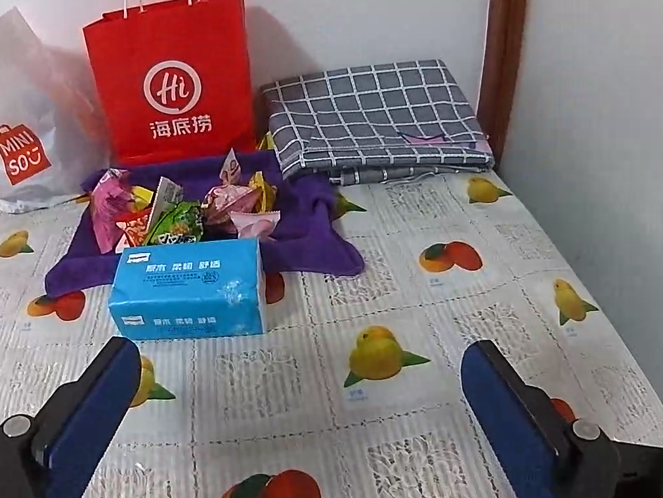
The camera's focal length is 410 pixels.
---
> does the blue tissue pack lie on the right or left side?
left
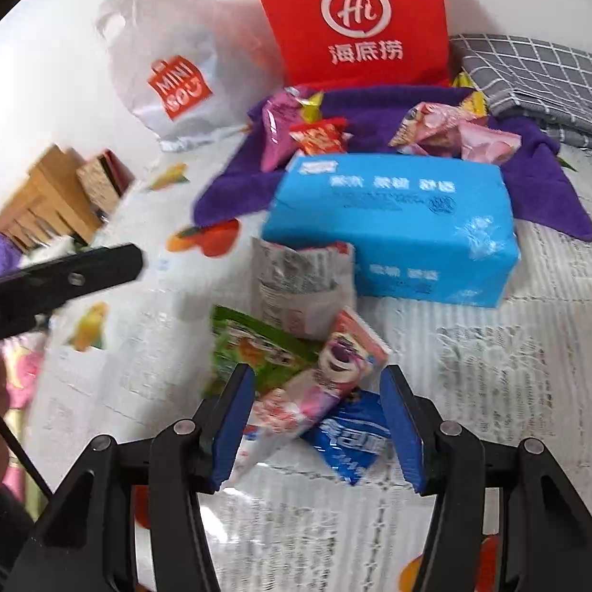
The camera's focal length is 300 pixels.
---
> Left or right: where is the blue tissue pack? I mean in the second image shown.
right
